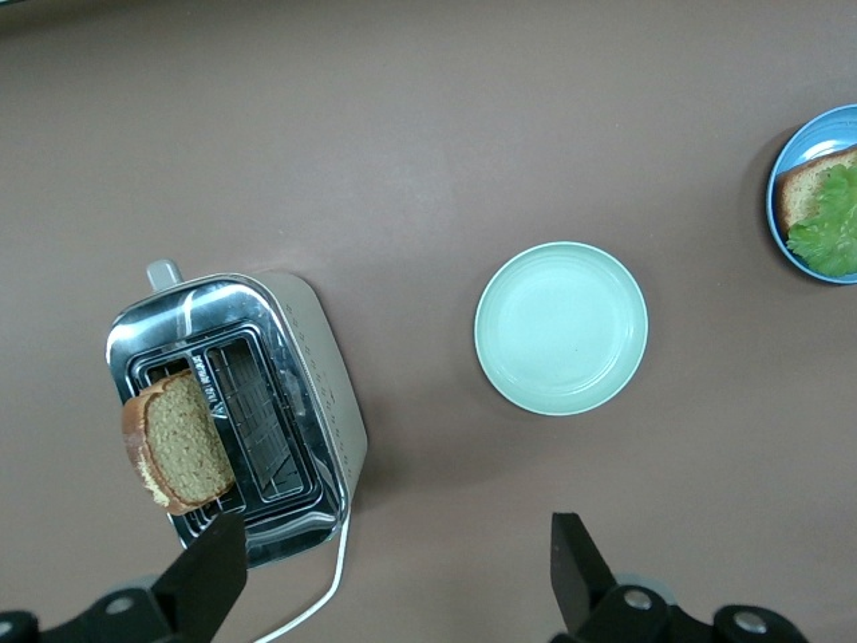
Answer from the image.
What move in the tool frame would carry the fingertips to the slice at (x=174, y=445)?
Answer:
Left 192 millimeters / down 51 millimeters / forward 235 millimeters.
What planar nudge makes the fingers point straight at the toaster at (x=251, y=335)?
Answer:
Left 138 millimeters / up 33 millimeters.
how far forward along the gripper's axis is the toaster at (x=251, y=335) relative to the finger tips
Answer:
260 millimeters.
